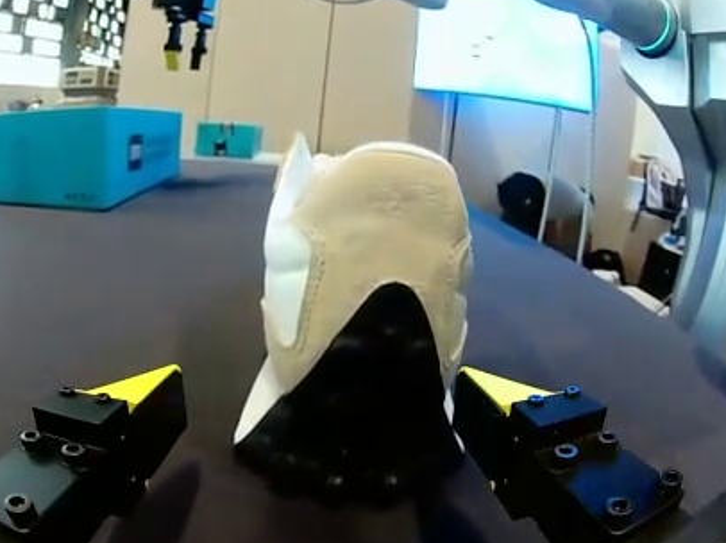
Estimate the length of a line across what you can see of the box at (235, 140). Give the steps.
True size ≈ 30.4 cm
Edge pixels: (197, 138), (260, 142)
Apparent size = √((260 − 197)² + (142 − 138)²) = 63 px
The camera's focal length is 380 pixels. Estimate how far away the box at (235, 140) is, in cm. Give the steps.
Distance = focal length × true size ÷ apparent size = 380 × 30.4 ÷ 63 = 183.4 cm
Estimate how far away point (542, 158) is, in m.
2.161
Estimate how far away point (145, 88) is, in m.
2.444
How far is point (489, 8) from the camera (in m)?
1.657
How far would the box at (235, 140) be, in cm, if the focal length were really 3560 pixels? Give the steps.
Distance = focal length × true size ÷ apparent size = 3560 × 30.4 ÷ 63 = 1717.8 cm
